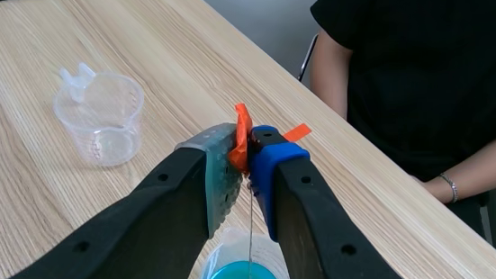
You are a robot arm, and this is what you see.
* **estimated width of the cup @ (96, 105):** 9.0 cm.
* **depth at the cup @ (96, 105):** 44.5 cm.
